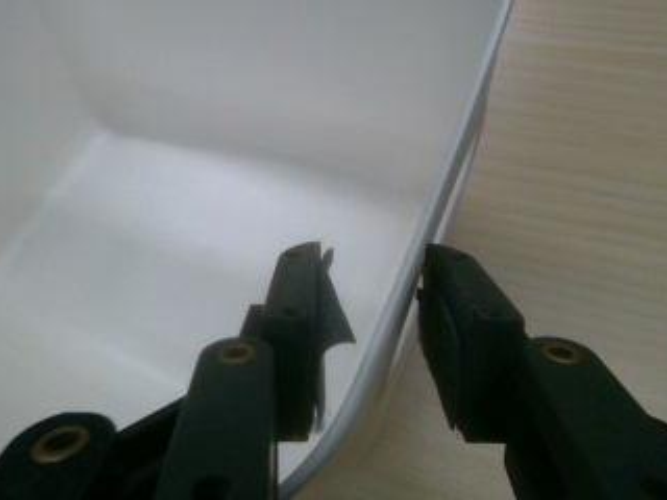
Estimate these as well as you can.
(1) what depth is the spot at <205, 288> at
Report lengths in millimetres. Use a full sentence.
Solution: The distance from the camera to the spot at <205, 288> is 244 millimetres.
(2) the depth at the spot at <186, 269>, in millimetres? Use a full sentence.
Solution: The spot at <186, 269> has a depth from the camera of 250 millimetres.
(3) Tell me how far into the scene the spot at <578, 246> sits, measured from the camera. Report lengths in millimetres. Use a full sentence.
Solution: From the viewpoint of this photo, the spot at <578, 246> is 231 millimetres away.
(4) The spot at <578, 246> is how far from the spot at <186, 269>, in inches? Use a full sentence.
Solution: The actual distance between the spot at <186, 269> and the spot at <578, 246> is close to 8.2 inches.
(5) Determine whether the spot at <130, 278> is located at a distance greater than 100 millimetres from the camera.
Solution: yes
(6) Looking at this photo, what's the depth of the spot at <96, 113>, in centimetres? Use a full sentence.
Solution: The spot at <96, 113> sits 28.5 centimetres from the camera.
